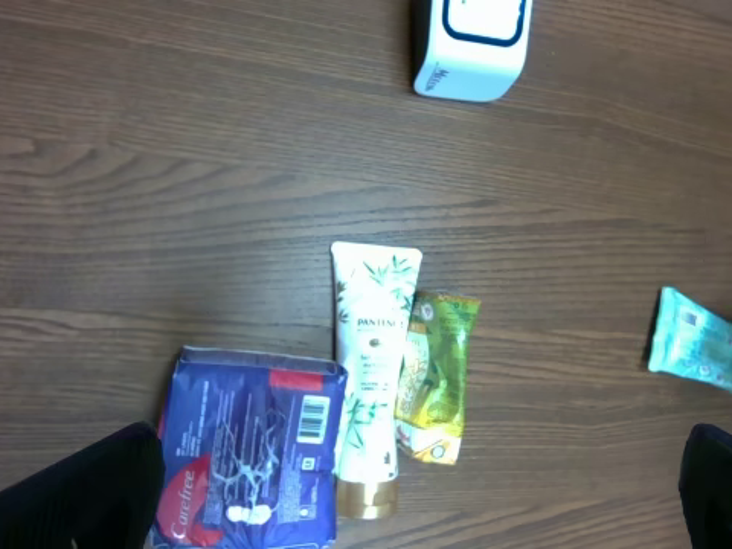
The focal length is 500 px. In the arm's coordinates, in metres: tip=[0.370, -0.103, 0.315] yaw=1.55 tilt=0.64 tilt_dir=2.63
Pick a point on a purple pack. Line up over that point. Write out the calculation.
Purple pack: pixel (250, 418)
Spot straight below the gripper: (283, 358)
Offset right in the picture ≈ -0.021 m
Offset up in the picture ≈ -0.038 m
Picture right, in the arm's axes = (cos(yaw), sin(yaw)) = (cos(1.55), sin(1.55)) = (0.021, 1.000)
Picture up, in the arm's axes = (-sin(yaw), cos(yaw)) = (-1.000, 0.021)
Move = offset right × picture right + offset up × picture up = -0.021 × (0.021, 1.000) + (-0.038) × (-1.000, 0.021) = (0.038, -0.022) m
Goal = tip + move = (0.370, -0.103) + (0.038, -0.022) = (0.408, -0.125) m
Length of the move = √(0.038² + (-0.022)²) = 0.044 m
Already lined up (within 0.02 m)? 0.044 ≥ 0.02, so no
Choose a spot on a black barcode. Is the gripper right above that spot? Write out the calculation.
Black barcode: pixel (314, 409)
Spot straight below the gripper: (283, 358)
Offset right in the picture ≈ 0.022 m
Offset up in the picture ≈ -0.035 m
Picture right, in the arm's axes = (cos(yaw), sin(yaw)) = (cos(1.55), sin(1.55)) = (0.021, 1.000)
Picture up, in the arm's axes = (-sin(yaw), cos(yaw)) = (-1.000, 0.021)
Move = offset right × picture right + offset up × picture up = 0.022 × (0.021, 1.000) + (-0.035) × (-1.000, 0.021) = (0.035, 0.021) m
Goal = tip + move = (0.370, -0.103) + (0.035, 0.021) = (0.405, -0.082) m
Length of the move = √(0.035² + 0.021²) = 0.041 m
Lined up (within 0.02 m)? 0.041 ≥ 0.02, so no
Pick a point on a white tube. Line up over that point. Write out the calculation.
White tube: pixel (375, 269)
Spot straight below the gripper: (283, 358)
Offset right in the picture ≈ 0.074 m
Offset up in the picture ≈ 0.072 m
Picture right, in the arm's axes = (cos(yaw), sin(yaw)) = (cos(1.55), sin(1.55)) = (0.021, 1.000)
Picture up, in the arm's axes = (-sin(yaw), cos(yaw)) = (-1.000, 0.021)
Move = offset right × picture right + offset up × picture up = 0.074 × (0.021, 1.000) + 0.072 × (-1.000, 0.021) = (-0.070, 0.076) m
Goal = tip + move = (0.370, -0.103) + (-0.070, 0.076) = (0.300, -0.027) m
Length of the move = √((-0.070)² + 0.076²) = 0.103 m
Already lined up (within 0.02 m)? 0.103 ≥ 0.02, so no
